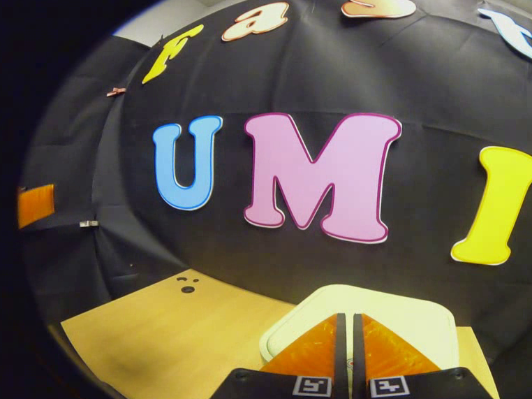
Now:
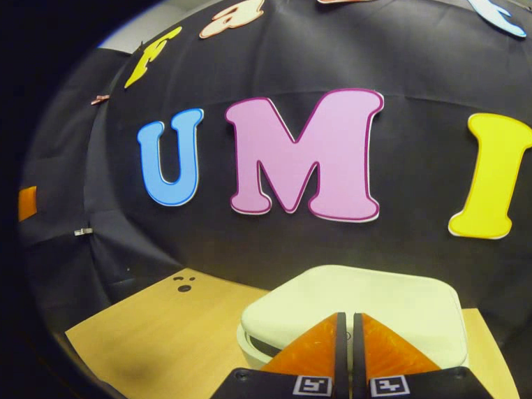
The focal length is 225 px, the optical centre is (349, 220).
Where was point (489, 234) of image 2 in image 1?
[489, 260]
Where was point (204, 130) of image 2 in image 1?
[222, 138]
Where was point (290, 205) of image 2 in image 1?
[303, 222]
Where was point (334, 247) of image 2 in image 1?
[341, 264]
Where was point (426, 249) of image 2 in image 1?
[428, 271]
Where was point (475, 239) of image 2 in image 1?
[474, 264]
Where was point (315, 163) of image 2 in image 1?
[330, 185]
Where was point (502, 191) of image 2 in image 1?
[504, 222]
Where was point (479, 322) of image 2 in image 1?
[471, 340]
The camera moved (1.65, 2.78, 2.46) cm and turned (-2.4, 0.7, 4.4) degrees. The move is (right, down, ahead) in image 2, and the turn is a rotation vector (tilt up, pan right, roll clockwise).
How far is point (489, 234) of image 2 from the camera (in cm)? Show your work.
Same point in image 1: (489, 260)
Lens distortion: too large to triangulate
Depth ≈ 42.8 cm
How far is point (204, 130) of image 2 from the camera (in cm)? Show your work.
Same point in image 1: (222, 138)
Lens distortion: too large to triangulate
Depth ≈ 42.9 cm
